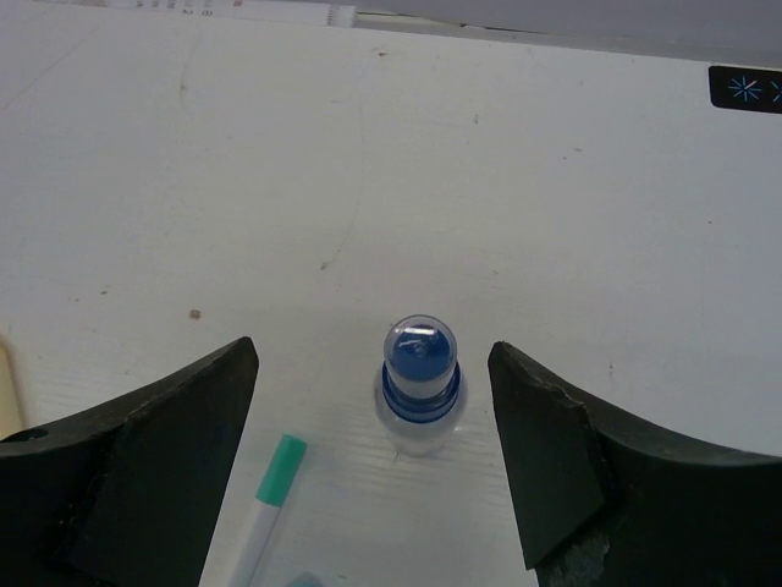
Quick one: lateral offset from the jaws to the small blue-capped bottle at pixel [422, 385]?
right by 1.4 centimeters

